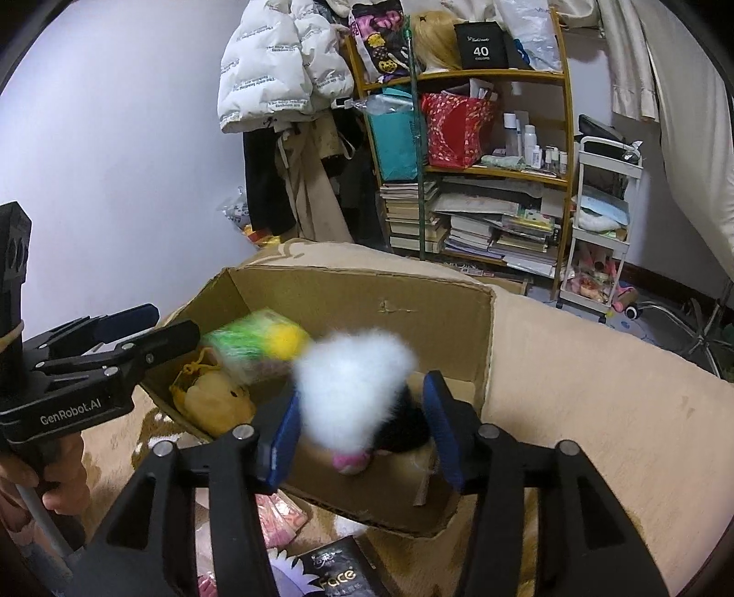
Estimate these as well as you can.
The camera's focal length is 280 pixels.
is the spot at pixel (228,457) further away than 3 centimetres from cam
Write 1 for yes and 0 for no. 1
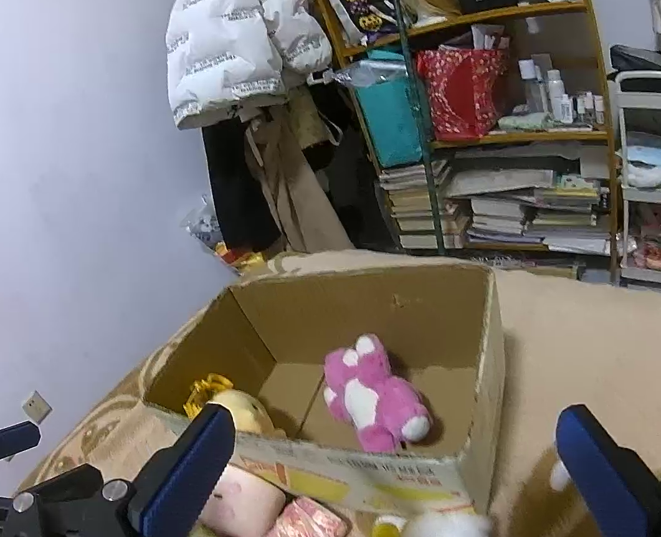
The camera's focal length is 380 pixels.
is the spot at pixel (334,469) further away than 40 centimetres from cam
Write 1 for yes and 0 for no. 0
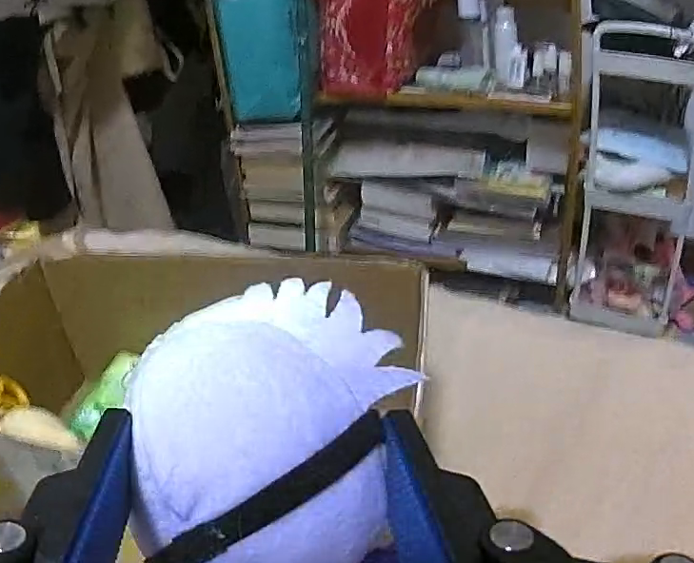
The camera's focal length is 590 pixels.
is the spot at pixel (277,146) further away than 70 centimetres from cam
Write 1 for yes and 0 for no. 1
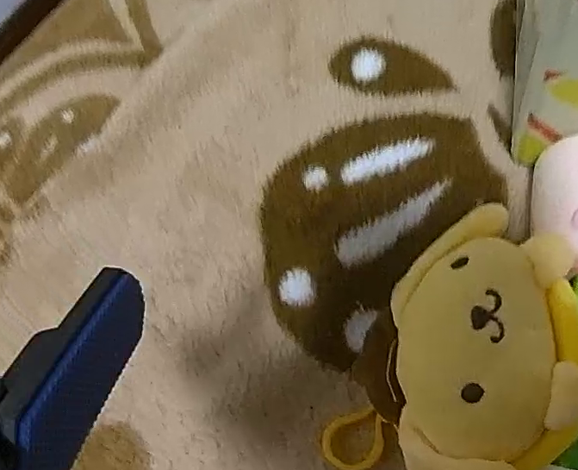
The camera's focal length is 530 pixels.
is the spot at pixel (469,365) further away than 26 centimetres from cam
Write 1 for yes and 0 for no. 0
